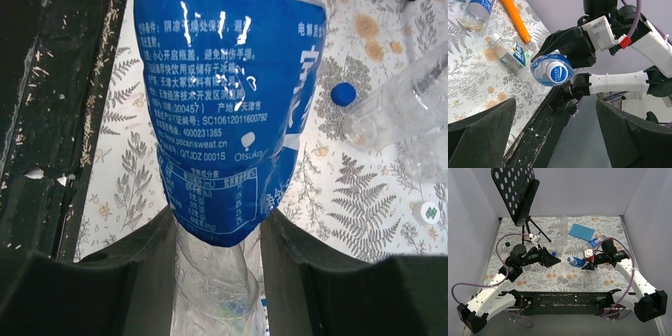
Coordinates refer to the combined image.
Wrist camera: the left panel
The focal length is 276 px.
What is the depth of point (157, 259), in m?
0.09
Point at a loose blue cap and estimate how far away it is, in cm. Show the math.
Position in the image: (343, 94)
Edge pixels: (334, 103), (352, 85)
Size in pixels = √((352 − 334)² + (103 − 85)²) = 25 px
True size ≈ 3.2 cm
Distance = focal length × true size ÷ size in pixels = 276 × 3.2 ÷ 25 = 35.3 cm
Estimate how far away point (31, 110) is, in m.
0.30
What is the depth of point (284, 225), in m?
0.11
